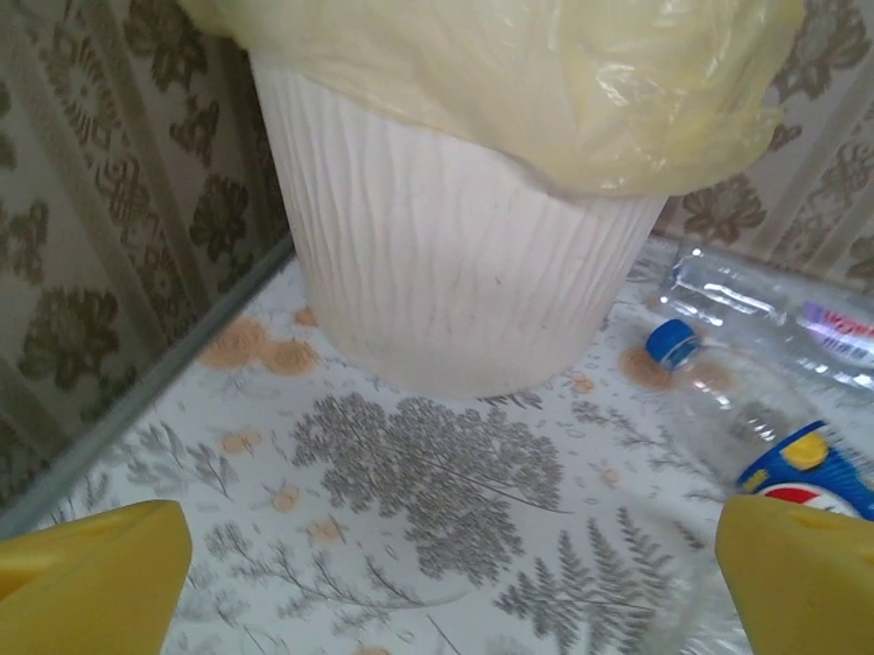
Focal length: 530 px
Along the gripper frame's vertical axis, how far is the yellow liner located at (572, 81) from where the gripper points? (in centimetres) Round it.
up 7 centimetres
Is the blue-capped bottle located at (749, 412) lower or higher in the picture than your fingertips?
higher
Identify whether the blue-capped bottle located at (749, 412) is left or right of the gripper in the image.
right
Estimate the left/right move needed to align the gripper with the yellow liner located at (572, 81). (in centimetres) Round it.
right 4 centimetres
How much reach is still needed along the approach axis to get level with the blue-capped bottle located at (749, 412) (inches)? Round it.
about 9 inches
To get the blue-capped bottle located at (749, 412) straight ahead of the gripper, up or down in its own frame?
down
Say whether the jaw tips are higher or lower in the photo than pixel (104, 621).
higher
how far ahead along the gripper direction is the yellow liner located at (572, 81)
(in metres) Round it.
about 0.11 metres
